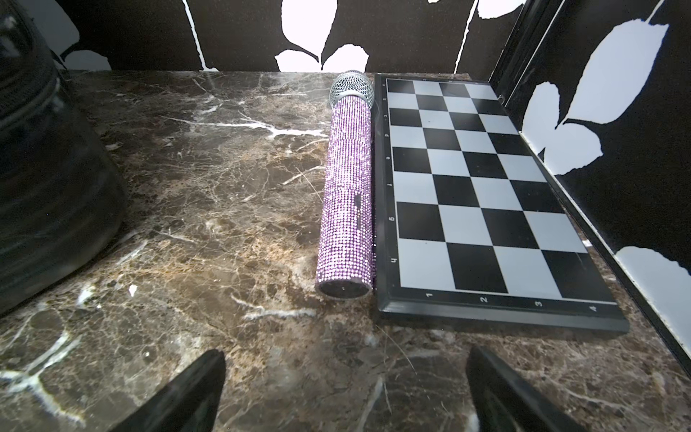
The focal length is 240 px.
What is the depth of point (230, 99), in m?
0.316
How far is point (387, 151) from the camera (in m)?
0.216
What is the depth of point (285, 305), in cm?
16.5
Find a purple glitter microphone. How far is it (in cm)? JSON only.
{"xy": [344, 260], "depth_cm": 14.7}
